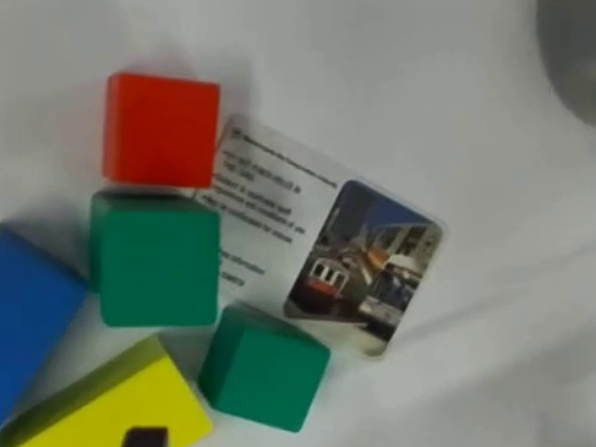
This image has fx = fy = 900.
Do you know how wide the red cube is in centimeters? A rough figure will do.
Approx. 3 centimetres.
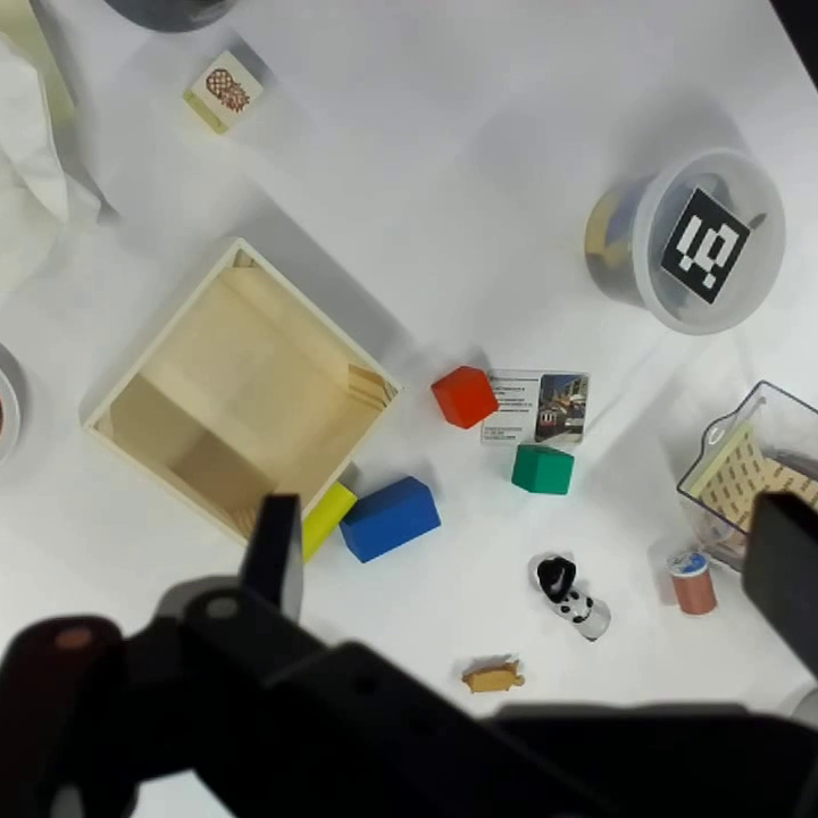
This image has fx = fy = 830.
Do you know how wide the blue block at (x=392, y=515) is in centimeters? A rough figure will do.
Approx. 4 centimetres.
